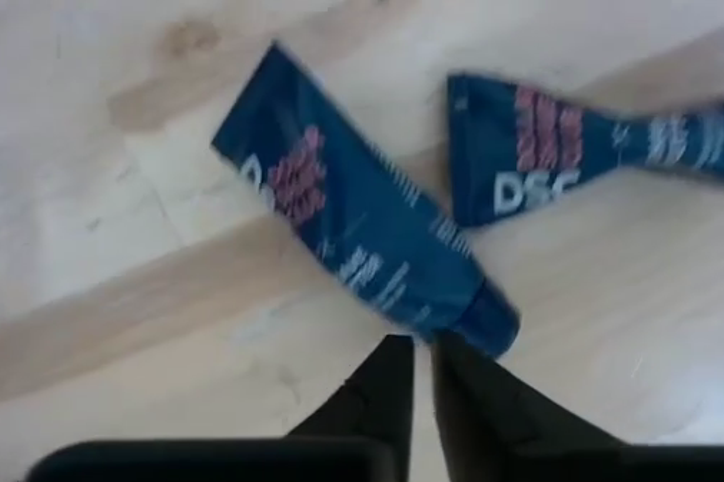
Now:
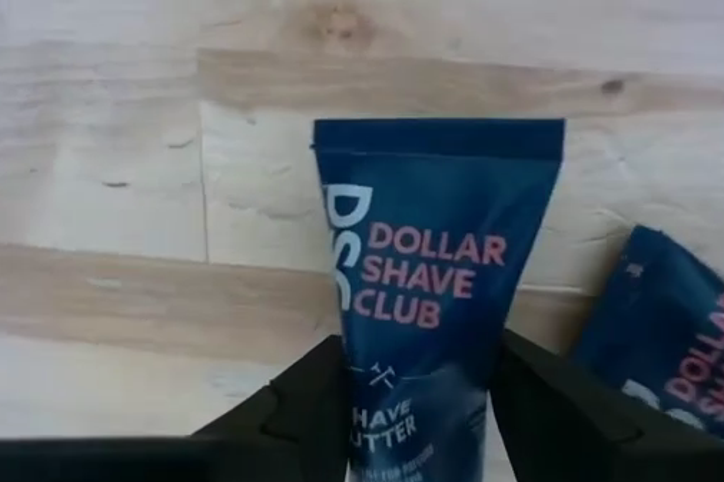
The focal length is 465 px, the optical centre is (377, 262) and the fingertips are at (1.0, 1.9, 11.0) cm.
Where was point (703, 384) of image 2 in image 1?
[535, 150]
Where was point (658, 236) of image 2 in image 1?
[461, 75]
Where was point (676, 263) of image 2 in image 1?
[480, 87]
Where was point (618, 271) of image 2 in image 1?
[452, 111]
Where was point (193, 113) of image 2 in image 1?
[122, 147]
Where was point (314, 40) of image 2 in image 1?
[179, 56]
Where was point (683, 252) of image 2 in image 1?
[478, 78]
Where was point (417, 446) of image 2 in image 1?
[392, 269]
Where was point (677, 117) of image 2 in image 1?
out of view
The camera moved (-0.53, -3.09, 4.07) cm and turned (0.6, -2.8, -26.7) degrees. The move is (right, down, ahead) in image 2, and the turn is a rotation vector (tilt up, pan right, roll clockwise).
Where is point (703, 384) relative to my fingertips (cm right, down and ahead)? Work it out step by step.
Match in image 1: (535, 150)
Lens distortion: small
With the camera's turn undone = (535, 150) rotated by (-0.6, 2.8, 26.7) degrees = (593, 242)
Disparity in y = 242 - 384 = -142 px
Pixels from centre = 242 - 262 = -20 px
Depth = (focal length * move down - pixels from centre * move ahead) / disparity = (465 * (-3.09) - (-20) * 4.07) / (-142) = (-1436.85 - (-81.4)) / (-142) = -1355.45 / (-142) = 9.5 cm
Right of the camera = (x - centre x) * depth / focal length = (703 - 377) * 9.5 / 465 = 6.7 cm
Down from the camera = (y - centre y) * depth / focal length = (384 - 262) * 9.5 / 465 = 2.5 cm
Offset = (right, down, depth) - fingertips = (6.7, 2.5, 9.5) - (1.0, 1.9, 11.0) = (5.7, 0.6, -1.5) cm
Between the fingers? no
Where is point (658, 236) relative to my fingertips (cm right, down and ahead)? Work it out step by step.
Match in image 1: (461, 75)
Lens distortion: small
With the camera's turn undone = (461, 75) rotated by (-0.6, 2.8, 26.7) degrees = (559, 141)
Disparity in x = 559 - 658 = -99 px
Pixels from centre = 559 - 377 = 182 px
Depth = (focal length * move right - pixels from centre * move ahead) / disparity = (465 * (-0.53) - 182 * 4.07) / (-99) = (-246.45 - 740.74) / (-99) = -987.19 / (-99) = 10.0 cm
Right of the camera = (x - centre x) * depth / focal length = (658 - 377) * 10.0 / 465 = 6.0 cm
Down from the camera = (y - centre y) * depth / focal length = (236 - 262) * 10.0 / 465 = -0.6 cm
Offset = (right, down, depth) - fingertips = (6.0, -0.6, 10.0) - (1.0, 1.9, 11.0) = (5.0, -2.5, -1.0) cm
Between the fingers? no
